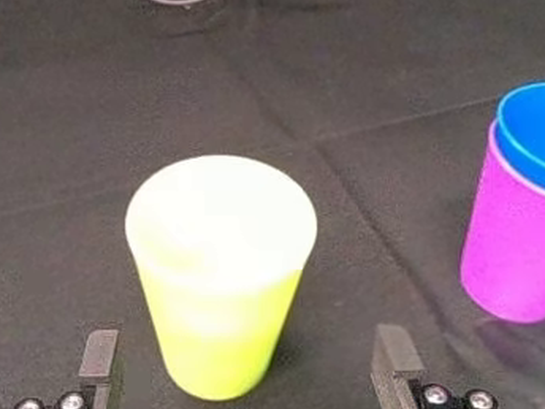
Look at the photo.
How far back from the lens is the spot at pixel (390, 138)?
(A) 15 inches
(B) 7 inches
Answer: (A) 15 inches
How far back from the lens is the spot at pixel (80, 114)?
(A) 15 inches
(B) 7 inches
Answer: (A) 15 inches
How far back from the lens is the spot at pixel (27, 22)?
(A) 18 inches
(B) 6 inches
(C) 4 inches
(D) 10 inches
Answer: (A) 18 inches
How far back from the lens is the spot at pixel (143, 13)?
(A) 19 inches
(B) 3 inches
(C) 10 inches
(D) 6 inches
Answer: (A) 19 inches
How far back from the lens is the spot at pixel (531, 135)?
(A) 97 inches
(B) 47 inches
(C) 11 inches
(D) 23 inches
Answer: (C) 11 inches
How far back from the lens is the spot at pixel (366, 308)?
(A) 40 inches
(B) 26 inches
(C) 11 inches
(D) 17 inches
Answer: (C) 11 inches
